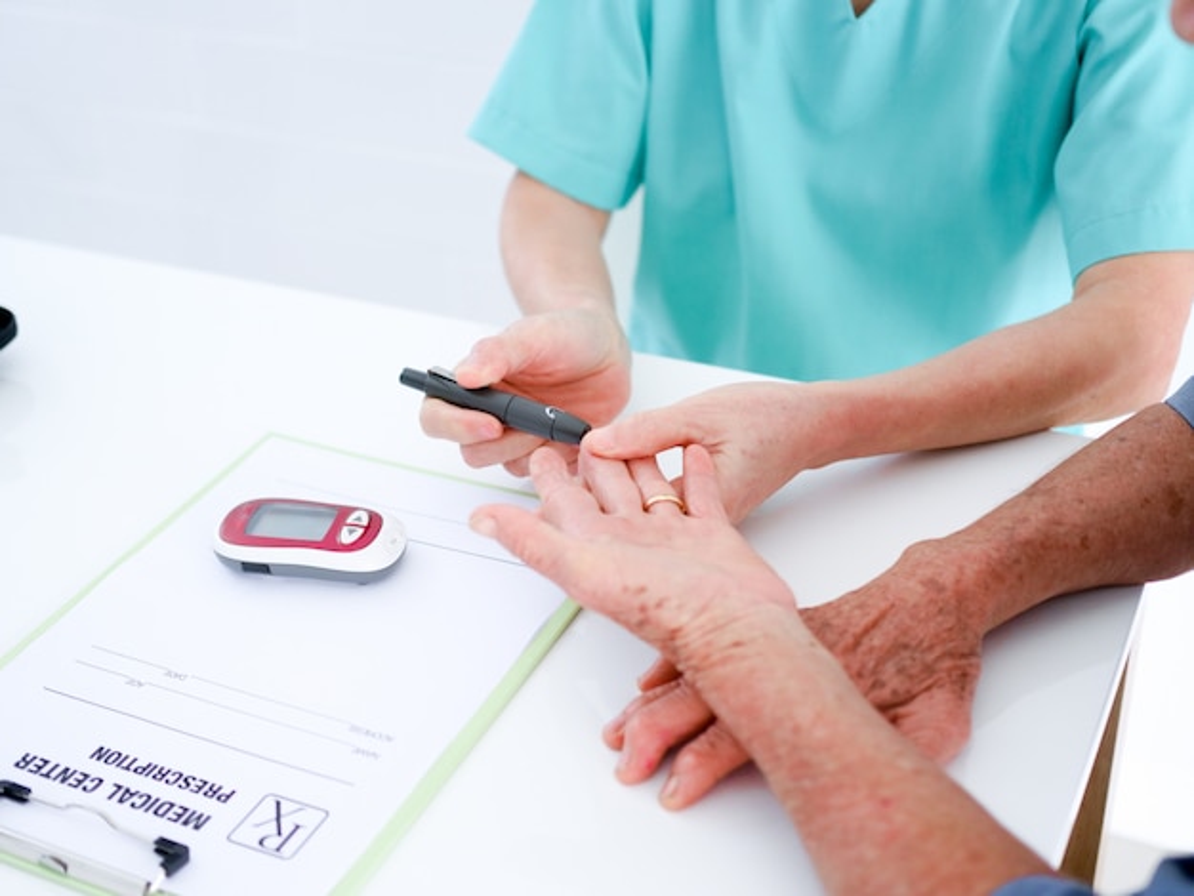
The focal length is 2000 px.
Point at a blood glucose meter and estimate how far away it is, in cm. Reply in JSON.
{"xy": [309, 540], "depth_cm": 94.8}
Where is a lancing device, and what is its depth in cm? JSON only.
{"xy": [500, 407], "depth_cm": 101.3}
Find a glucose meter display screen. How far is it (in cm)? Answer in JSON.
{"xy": [290, 521], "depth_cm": 96.4}
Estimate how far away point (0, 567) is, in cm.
96.5
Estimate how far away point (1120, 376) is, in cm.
116.8
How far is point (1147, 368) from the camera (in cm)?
118.7
